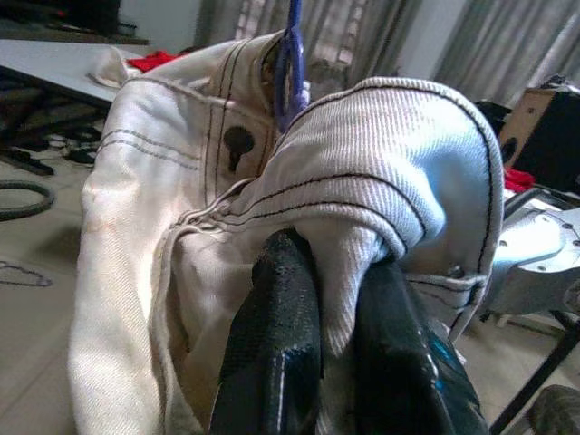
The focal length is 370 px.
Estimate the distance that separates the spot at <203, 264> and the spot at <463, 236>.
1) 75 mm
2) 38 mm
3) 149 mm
1

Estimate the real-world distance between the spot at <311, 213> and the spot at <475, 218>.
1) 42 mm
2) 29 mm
1

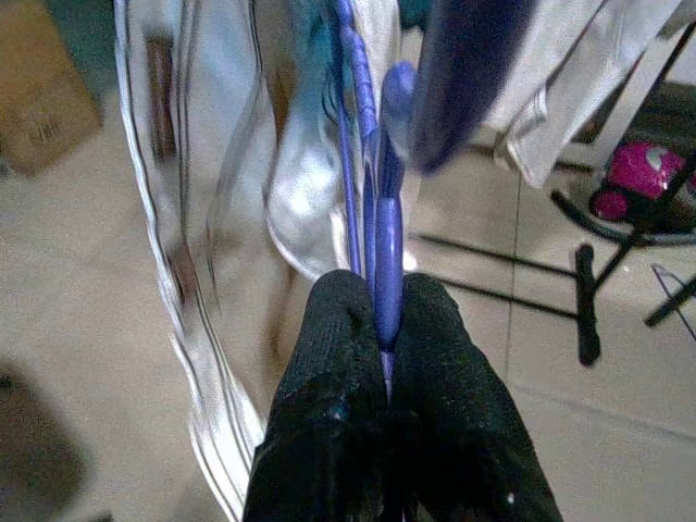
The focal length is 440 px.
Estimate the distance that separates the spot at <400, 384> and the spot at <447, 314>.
15 mm

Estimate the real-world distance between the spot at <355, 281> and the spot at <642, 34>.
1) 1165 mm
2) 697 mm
2

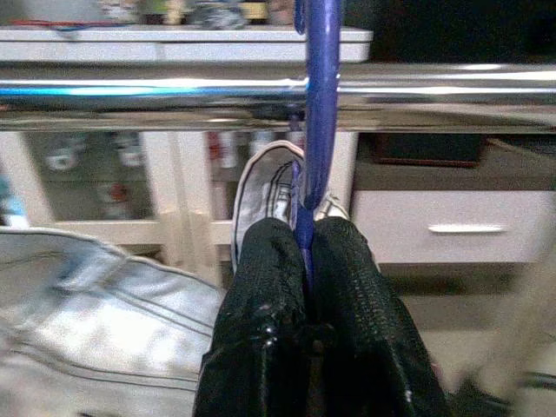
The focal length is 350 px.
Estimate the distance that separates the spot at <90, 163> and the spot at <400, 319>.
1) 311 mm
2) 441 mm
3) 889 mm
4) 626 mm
3

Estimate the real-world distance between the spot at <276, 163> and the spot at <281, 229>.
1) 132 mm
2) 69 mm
2

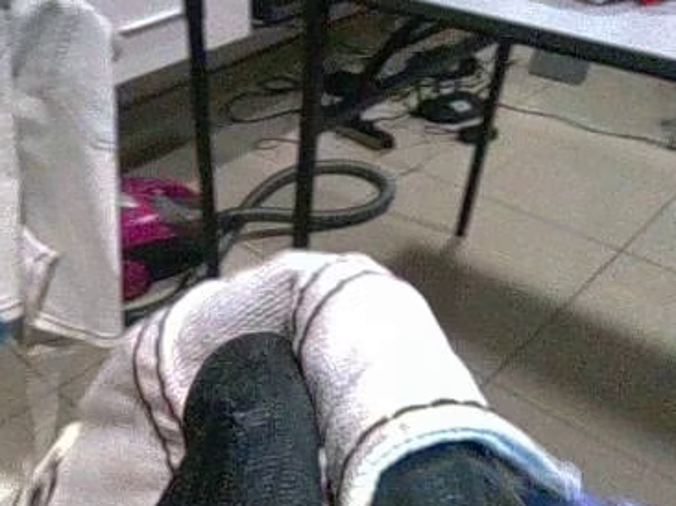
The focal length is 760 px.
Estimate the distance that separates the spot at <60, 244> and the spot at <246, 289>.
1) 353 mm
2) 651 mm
2

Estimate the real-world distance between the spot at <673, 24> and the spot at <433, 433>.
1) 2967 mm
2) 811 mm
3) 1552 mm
2

